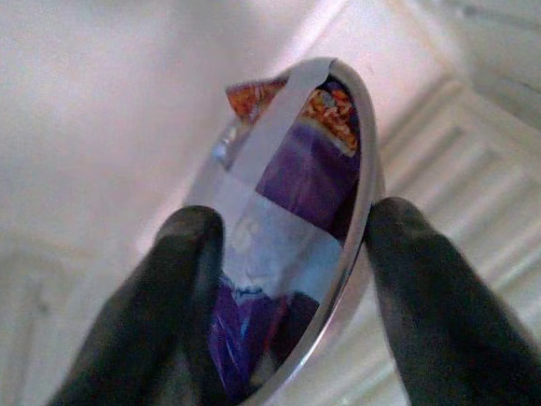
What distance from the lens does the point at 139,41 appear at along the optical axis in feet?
0.68

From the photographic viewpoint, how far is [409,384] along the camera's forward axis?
73mm

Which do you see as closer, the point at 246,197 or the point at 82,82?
the point at 246,197

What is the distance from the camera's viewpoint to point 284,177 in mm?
132

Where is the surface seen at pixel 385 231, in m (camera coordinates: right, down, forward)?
(0.026, 0.007, 0.085)

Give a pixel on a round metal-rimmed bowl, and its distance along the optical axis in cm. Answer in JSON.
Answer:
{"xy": [298, 191], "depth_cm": 12.6}

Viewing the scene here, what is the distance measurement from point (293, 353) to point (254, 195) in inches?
2.35

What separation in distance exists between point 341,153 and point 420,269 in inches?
2.36

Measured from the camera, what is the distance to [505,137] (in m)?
0.24

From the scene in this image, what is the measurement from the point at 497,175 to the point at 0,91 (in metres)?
0.30

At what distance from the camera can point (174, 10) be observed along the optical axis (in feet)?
0.66

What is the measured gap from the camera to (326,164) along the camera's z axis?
12.4 cm

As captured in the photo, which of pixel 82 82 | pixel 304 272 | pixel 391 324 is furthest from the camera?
pixel 82 82

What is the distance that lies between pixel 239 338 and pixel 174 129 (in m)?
0.17

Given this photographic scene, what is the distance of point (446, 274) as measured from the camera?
0.07 metres

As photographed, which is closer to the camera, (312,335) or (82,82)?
(312,335)

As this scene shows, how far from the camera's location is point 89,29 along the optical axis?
7.68 inches

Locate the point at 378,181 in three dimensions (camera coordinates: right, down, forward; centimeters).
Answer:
(3.0, -0.6, 10.5)
